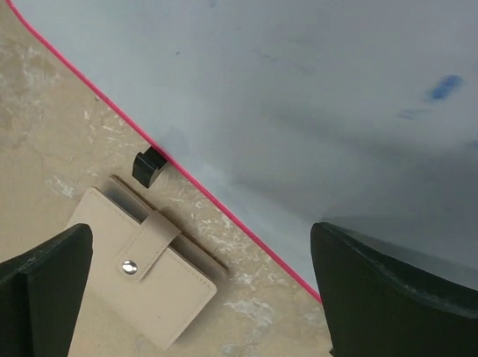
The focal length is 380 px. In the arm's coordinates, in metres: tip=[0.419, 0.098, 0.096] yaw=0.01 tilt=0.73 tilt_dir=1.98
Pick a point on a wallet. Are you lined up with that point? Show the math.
Wallet: at (154, 276)
Where the gripper would land, going straight down: (248, 186)
Offset right in the image ≈ -0.056 m
Offset up in the image ≈ -0.059 m
Image right, in the arm's axes = (cos(yaw), sin(yaw)) = (cos(0.01), sin(0.01)) = (1.000, 0.010)
Image up, in the arm's axes = (-sin(yaw), cos(yaw)) = (-0.010, 1.000)
Move = offset right × image right + offset up × image up = -0.056 × (1.000, 0.010) + (-0.059) × (-0.010, 1.000) = (-0.055, -0.060) m
Goal = tip + move = (0.419, 0.098) + (-0.055, -0.060) = (0.364, 0.038) m
Distance to move = √((-0.055)² + (-0.060)²) = 0.081 m
Lined up (within 0.02 m)? 0.081 ≥ 0.02, so no
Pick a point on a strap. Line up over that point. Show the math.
Strap: at (149, 241)
Where the gripper would land, going straight down: (248, 186)
Offset right in the image ≈ -0.057 m
Offset up in the image ≈ -0.035 m
Image right, in the arm's axes = (cos(yaw), sin(yaw)) = (cos(0.01), sin(0.01)) = (1.000, 0.010)
Image up, in the arm's axes = (-sin(yaw), cos(yaw)) = (-0.010, 1.000)
Move = offset right × image right + offset up × image up = -0.057 × (1.000, 0.010) + (-0.035) × (-0.010, 1.000) = (-0.057, -0.036) m
Goal = tip + move = (0.419, 0.098) + (-0.057, -0.036) = (0.362, 0.062) m
Distance to move = √((-0.057)² + (-0.036)²) = 0.067 m
Lined up to begin with (within 0.02 m)? 0.067 ≥ 0.02, so no
